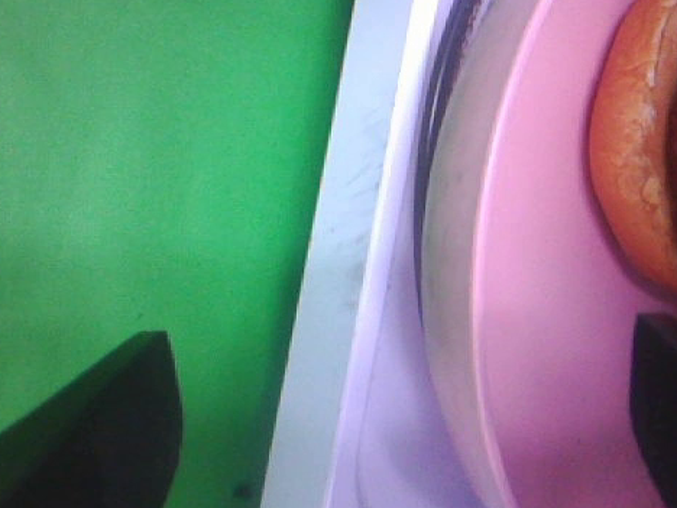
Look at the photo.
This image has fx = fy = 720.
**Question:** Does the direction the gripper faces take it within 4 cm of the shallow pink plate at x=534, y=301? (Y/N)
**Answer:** N

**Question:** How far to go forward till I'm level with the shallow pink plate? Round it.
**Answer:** 8 cm

